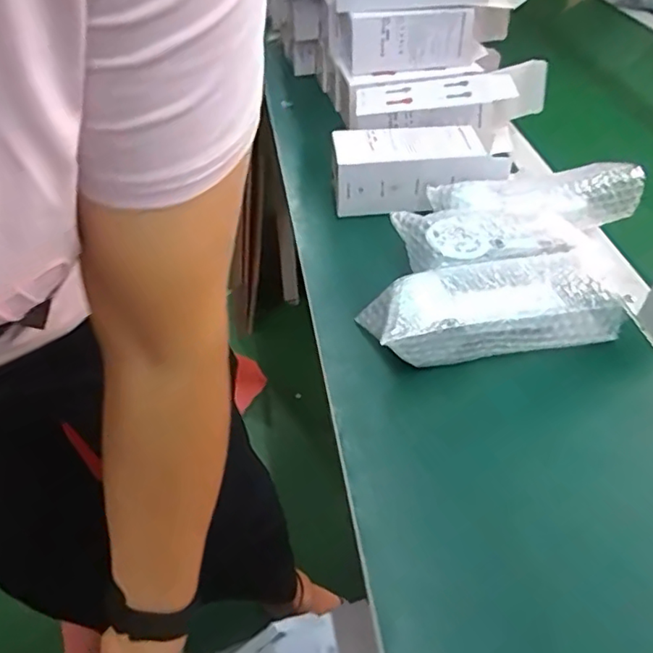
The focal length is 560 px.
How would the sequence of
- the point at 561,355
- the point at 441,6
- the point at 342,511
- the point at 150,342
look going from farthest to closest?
the point at 342,511 → the point at 441,6 → the point at 561,355 → the point at 150,342

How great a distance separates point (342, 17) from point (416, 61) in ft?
0.368

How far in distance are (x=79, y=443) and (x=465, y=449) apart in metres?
0.393

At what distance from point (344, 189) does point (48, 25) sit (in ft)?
1.584

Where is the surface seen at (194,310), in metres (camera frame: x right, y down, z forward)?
(-0.068, -0.008, 0.291)

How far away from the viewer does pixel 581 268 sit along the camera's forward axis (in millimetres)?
502

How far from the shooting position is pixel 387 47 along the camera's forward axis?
73.9 cm

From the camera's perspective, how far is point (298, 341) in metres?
1.383

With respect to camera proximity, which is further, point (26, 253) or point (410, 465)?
point (410, 465)

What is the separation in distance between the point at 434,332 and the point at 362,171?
25.2 cm

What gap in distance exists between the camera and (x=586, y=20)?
3.973 feet

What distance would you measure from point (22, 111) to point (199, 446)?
205 mm

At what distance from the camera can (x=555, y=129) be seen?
0.943 meters

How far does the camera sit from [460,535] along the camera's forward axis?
552 mm

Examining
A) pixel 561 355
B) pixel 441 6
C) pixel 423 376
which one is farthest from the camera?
pixel 441 6

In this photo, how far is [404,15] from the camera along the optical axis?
2.345 feet

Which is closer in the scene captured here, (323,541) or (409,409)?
(409,409)

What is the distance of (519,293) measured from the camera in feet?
1.593

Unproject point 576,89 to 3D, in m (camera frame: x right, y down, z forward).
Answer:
(0.443, -0.420, 1.000)

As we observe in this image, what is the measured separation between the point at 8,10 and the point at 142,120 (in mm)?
55

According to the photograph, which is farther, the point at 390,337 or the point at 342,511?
the point at 342,511

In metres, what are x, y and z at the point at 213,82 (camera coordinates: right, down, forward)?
(-0.044, -0.094, 0.218)

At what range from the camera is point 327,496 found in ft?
4.488
